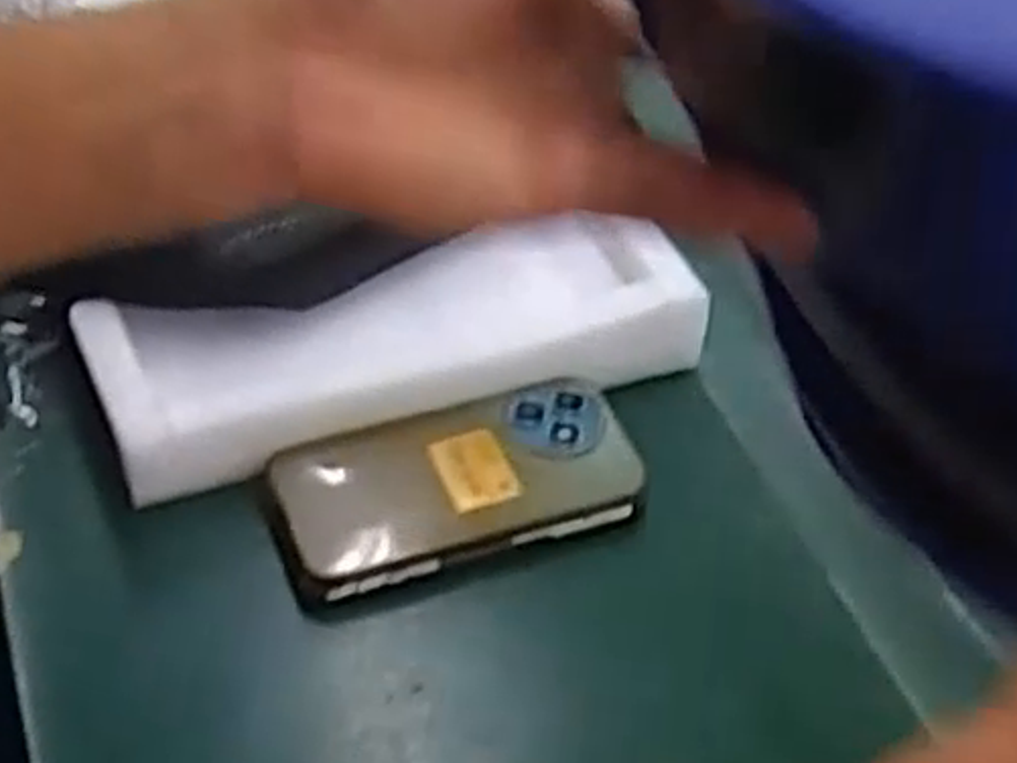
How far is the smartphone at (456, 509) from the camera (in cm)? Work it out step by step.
Edges: (274, 537), (630, 437)
True size across the view: about 16.4 cm
Size in pixels = sqrt((630 - 274)^2 + (537 - 437)^2) = 370 px
Focal length: about 1380 px
Distance from the camera = focal length * true size / size in pixels = 1380 * 16.4 / 370 = 61.2 cm
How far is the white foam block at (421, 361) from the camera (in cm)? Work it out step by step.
Edges: (100, 408), (688, 261)
True size across the view: about 28.9 cm
Size in pixels = sqrt((688 - 100)^2 + (408 - 261)^2) = 606 px
Distance from the camera = focal length * true size / size in pixels = 1380 * 28.9 / 606 = 65.8 cm
